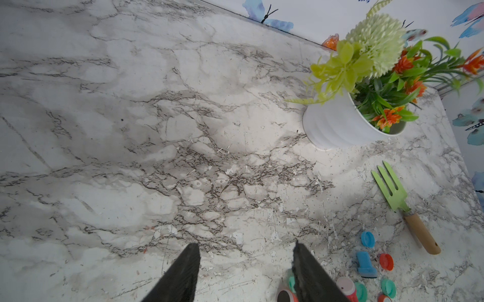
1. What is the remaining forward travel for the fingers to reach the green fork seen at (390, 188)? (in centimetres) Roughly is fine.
24 cm.
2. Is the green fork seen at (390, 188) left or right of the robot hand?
Right.
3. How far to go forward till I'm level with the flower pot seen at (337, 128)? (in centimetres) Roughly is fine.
18 cm.
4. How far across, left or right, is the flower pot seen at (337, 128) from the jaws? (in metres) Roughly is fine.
Right by 0.14 m.
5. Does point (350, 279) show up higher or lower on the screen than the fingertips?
Lower.
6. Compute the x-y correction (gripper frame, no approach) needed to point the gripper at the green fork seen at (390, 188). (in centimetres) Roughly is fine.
Right by 32 cm, then down by 14 cm.
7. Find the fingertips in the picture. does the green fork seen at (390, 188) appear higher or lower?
Higher.
